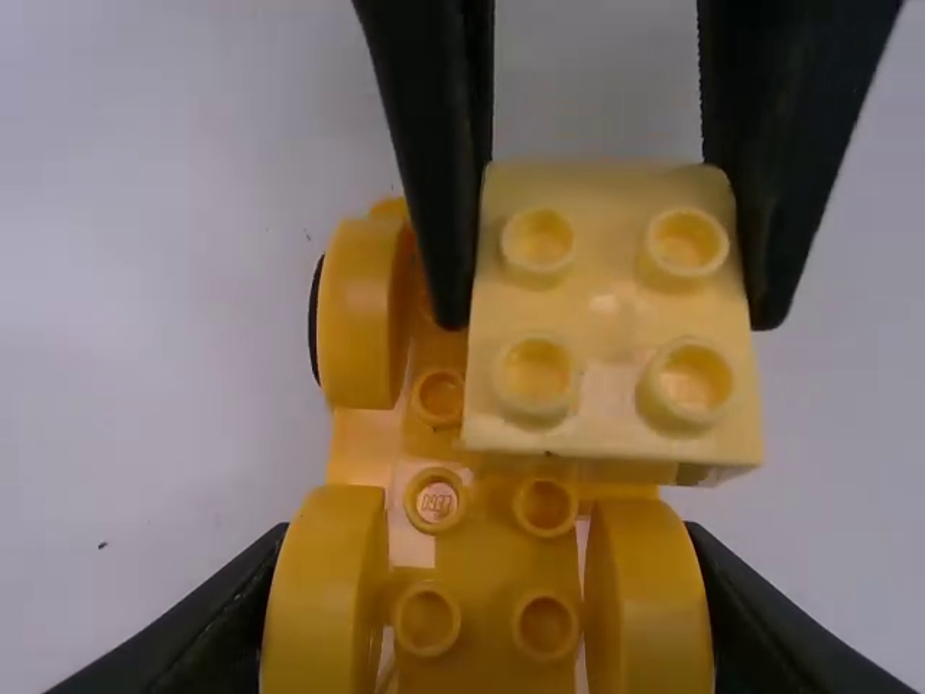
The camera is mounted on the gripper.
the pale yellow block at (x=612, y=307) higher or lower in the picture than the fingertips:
higher
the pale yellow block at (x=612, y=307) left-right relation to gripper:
right
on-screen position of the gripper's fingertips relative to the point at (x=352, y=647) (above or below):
above
